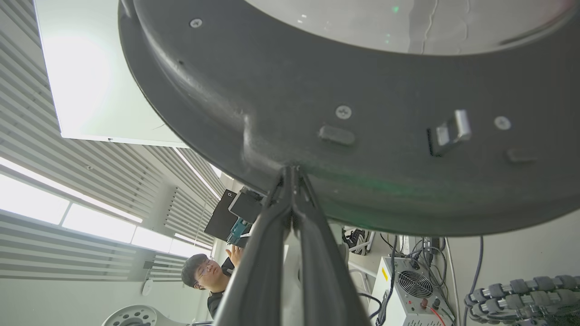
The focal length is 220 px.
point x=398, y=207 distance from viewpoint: 111 millimeters
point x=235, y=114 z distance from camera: 127 millimeters
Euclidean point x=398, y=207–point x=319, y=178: 42 millimeters
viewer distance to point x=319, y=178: 110 millimeters
